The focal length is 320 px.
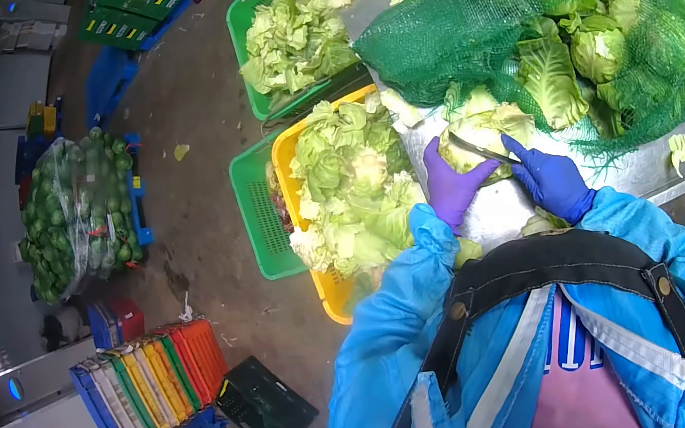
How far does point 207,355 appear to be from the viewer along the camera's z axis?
1.778 m

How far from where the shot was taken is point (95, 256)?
162.1cm

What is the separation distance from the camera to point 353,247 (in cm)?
71.2

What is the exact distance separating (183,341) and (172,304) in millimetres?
479

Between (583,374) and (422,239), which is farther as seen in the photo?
(422,239)

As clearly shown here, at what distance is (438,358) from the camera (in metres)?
0.214

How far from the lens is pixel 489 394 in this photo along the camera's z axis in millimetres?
157

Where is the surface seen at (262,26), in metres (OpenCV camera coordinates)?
(-0.262, -0.588, 0.851)

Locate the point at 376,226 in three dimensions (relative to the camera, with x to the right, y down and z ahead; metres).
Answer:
(0.068, 0.025, 0.627)

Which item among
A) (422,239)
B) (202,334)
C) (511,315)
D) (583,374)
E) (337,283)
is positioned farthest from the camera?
(202,334)

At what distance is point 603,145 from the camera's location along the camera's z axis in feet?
1.107

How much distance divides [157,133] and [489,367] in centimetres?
226.1

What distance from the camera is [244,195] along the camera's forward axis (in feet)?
4.236

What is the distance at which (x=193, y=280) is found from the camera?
1.878 metres

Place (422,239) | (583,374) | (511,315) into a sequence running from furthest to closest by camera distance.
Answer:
(422,239), (511,315), (583,374)

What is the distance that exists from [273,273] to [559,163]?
112.5cm

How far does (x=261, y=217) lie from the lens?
4.361ft

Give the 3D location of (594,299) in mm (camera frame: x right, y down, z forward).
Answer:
(191, 63, 178)

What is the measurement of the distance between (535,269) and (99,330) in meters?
3.079

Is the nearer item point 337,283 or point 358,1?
point 358,1

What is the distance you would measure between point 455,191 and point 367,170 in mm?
284

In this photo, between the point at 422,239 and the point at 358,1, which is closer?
the point at 422,239

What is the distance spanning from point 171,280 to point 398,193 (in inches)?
76.22
